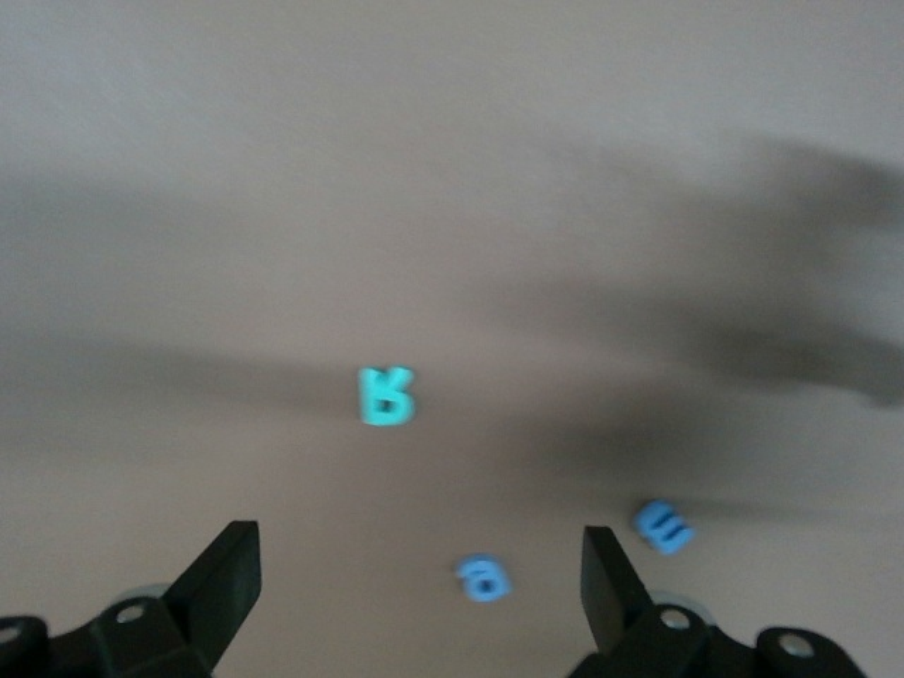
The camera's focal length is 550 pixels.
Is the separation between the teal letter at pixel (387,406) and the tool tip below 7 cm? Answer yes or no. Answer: no
